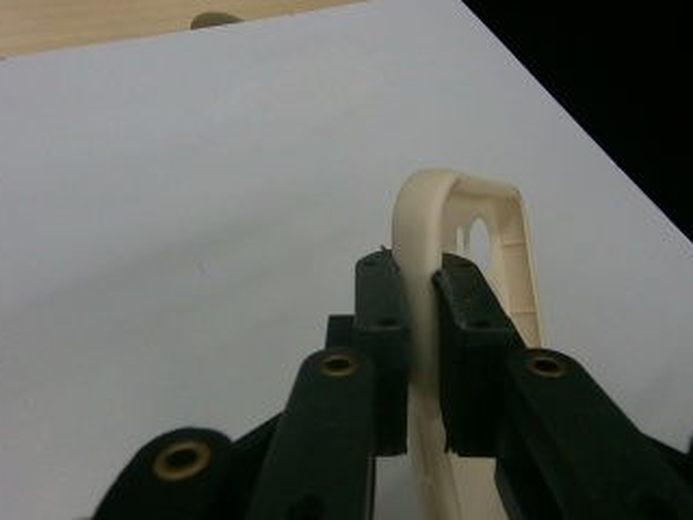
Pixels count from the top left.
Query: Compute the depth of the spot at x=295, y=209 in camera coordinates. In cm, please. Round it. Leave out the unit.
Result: 29
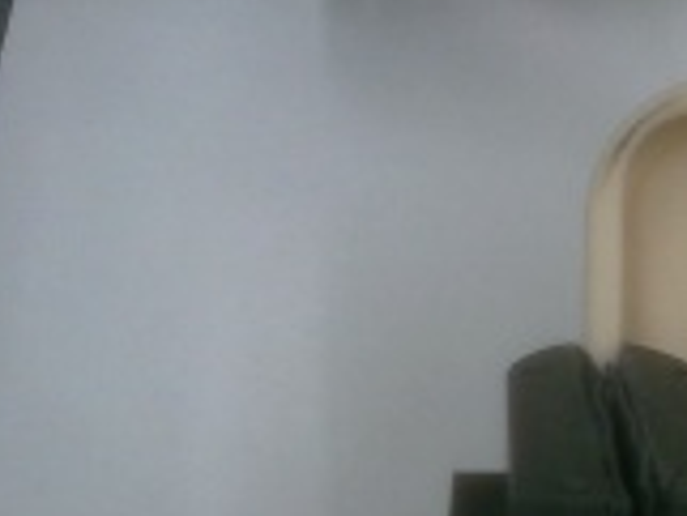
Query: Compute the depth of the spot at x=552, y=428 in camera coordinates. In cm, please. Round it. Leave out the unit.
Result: 9
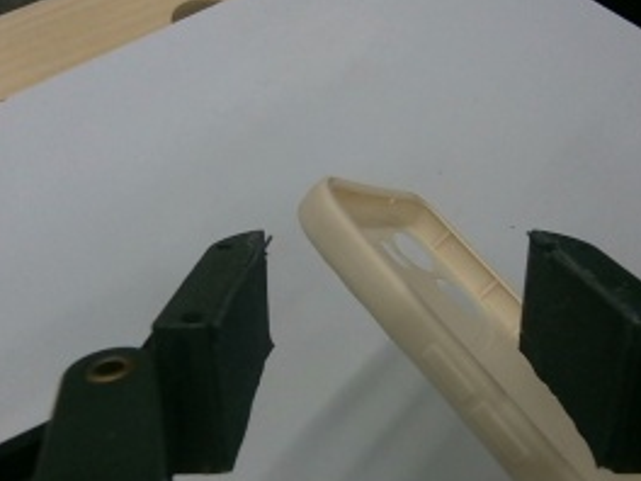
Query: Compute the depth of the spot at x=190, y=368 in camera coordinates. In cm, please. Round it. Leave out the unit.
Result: 7
